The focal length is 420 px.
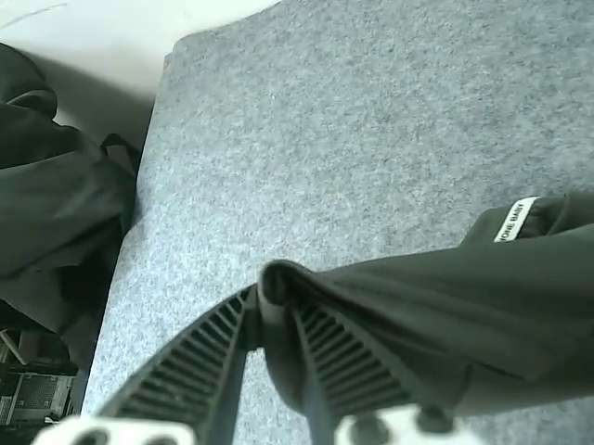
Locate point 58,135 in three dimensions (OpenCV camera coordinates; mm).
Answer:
(-273, -102, 487)

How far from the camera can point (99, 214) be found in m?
0.45

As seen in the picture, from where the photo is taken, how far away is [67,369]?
182.4 centimetres

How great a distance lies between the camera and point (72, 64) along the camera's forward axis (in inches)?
23.34

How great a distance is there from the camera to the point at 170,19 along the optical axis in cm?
51.0

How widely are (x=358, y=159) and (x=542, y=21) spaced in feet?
0.50

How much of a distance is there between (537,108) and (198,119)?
1.119 feet

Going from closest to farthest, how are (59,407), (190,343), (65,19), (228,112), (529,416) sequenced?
(190,343), (529,416), (228,112), (65,19), (59,407)

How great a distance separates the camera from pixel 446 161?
288 mm

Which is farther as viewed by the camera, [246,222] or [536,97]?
[246,222]

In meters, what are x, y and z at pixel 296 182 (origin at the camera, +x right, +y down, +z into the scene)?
(0.002, -0.036, 0.361)

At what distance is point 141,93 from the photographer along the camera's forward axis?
2.109 ft

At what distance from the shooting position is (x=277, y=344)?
0.12 meters

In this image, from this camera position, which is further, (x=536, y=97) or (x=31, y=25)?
(x=31, y=25)

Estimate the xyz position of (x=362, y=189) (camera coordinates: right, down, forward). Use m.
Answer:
(0.052, -0.026, 0.320)

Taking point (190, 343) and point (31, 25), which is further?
point (31, 25)

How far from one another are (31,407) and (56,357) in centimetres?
30.6

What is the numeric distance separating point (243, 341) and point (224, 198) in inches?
11.98

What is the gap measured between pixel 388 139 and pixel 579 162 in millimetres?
125

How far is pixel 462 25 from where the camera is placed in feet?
1.04

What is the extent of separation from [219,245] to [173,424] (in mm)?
315

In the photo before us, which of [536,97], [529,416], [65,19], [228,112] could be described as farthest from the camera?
[65,19]

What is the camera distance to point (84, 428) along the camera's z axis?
7.2 centimetres
